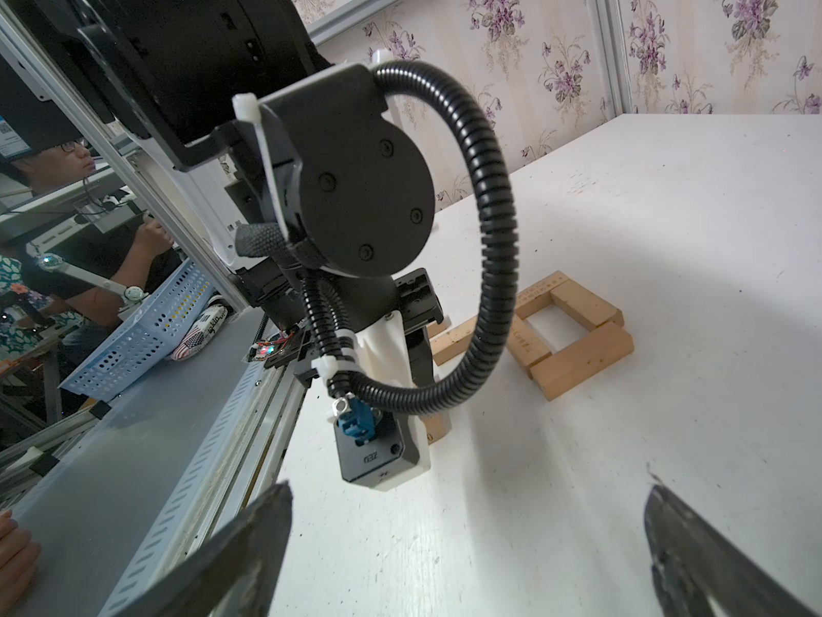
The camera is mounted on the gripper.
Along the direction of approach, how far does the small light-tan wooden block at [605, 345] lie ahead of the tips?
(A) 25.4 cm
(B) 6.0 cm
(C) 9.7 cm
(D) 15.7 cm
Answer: D
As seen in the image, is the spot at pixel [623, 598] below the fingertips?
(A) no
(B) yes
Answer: B
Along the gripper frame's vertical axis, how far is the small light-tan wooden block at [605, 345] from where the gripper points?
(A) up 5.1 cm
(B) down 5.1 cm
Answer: B
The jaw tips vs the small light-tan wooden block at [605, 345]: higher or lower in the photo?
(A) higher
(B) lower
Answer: B
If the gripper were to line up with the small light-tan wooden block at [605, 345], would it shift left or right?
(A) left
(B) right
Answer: B
